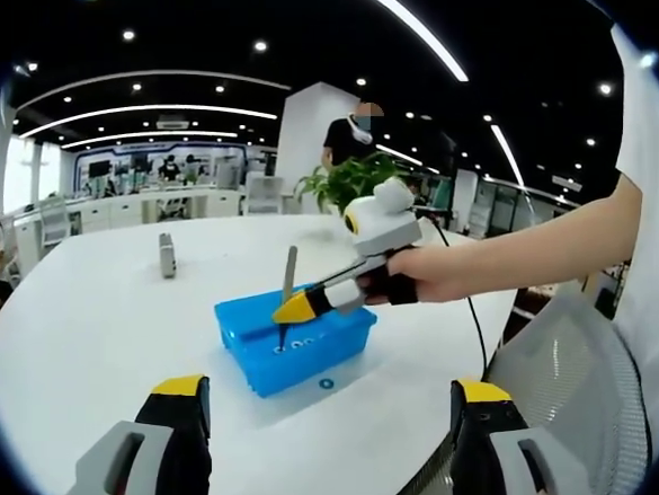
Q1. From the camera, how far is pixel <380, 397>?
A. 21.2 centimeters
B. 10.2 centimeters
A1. A. 21.2 centimeters

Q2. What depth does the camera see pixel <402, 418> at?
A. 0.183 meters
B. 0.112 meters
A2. A. 0.183 meters

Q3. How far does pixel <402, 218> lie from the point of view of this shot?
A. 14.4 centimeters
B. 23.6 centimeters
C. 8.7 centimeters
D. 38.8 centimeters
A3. B. 23.6 centimeters

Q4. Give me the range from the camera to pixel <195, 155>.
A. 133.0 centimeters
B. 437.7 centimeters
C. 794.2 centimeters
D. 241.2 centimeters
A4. B. 437.7 centimeters

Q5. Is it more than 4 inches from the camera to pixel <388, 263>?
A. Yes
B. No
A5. A. Yes

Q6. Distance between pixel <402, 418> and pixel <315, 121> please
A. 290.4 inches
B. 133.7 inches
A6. B. 133.7 inches

